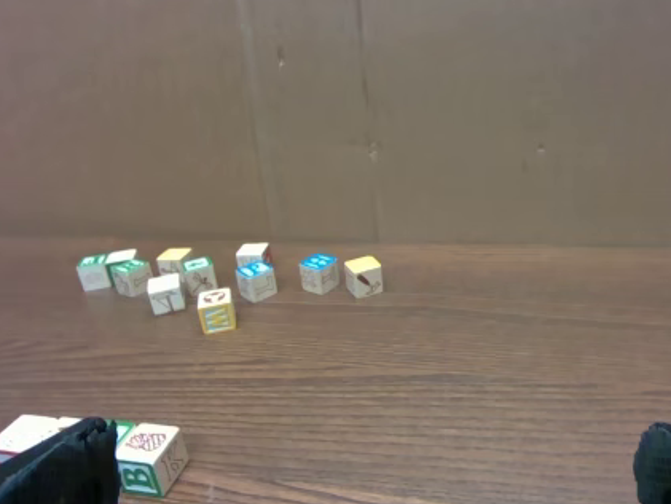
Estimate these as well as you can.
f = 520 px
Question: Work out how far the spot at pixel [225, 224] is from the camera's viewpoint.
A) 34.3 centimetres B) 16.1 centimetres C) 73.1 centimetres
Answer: C

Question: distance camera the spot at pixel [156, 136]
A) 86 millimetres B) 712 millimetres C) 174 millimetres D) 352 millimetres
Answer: B

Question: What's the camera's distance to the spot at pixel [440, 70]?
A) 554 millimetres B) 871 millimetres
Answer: A

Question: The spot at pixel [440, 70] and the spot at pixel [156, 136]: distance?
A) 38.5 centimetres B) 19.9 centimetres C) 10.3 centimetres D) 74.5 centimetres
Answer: A

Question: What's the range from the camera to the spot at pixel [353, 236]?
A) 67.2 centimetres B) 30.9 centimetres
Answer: A

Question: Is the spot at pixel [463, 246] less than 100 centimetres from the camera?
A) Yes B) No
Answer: A

